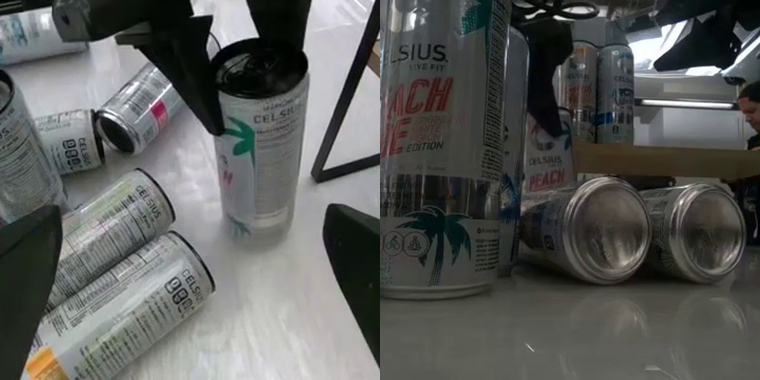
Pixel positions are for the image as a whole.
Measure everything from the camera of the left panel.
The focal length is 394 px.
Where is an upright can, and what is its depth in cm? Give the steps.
Location: (260, 137)
Edges: (214, 141), (302, 138)
Span in pixels = sqrt((302 - 214)^2 + (141 - 138)^2) = 88 px
Real span: about 5.3 cm
Depth = focal length * real span / span in pixels = 394 * 5.3 / 88 = 23.7 cm
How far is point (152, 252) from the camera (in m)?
0.269
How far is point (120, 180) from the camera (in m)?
0.308
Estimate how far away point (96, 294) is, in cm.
25.4
